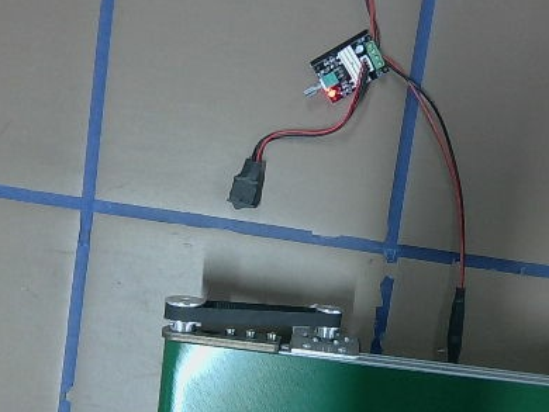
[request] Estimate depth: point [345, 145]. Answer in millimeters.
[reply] About 502 mm
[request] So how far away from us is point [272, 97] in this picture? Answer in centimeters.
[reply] About 50.6 cm
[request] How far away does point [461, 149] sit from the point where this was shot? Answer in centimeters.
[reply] About 49.3 cm
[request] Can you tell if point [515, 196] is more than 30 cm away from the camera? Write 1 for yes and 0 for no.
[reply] 1
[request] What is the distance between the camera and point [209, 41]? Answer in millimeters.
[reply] About 509 mm
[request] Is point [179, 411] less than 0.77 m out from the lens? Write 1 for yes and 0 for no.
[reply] 1
